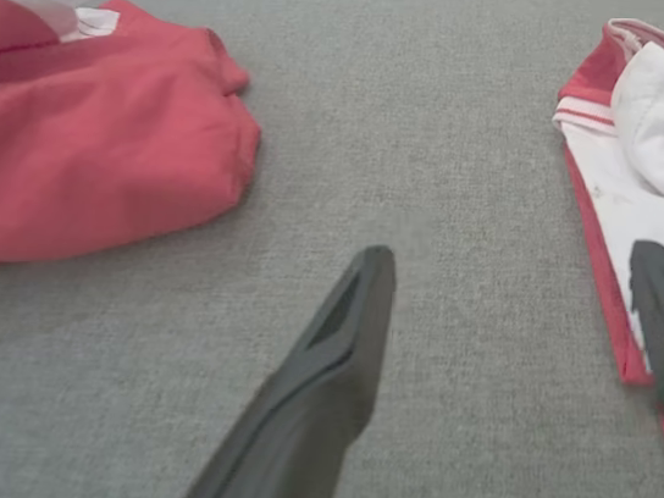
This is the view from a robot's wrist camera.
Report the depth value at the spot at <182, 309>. Around 8.0 in.
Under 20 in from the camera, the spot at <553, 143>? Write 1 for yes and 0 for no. 1
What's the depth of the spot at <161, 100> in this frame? Around 8.4 in.
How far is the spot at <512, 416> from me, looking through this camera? Around 6.3 in.
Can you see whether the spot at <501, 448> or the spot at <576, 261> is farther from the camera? The spot at <576, 261>.
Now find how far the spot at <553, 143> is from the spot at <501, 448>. Around 5.2 in.
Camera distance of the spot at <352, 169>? Around 9.4 in.
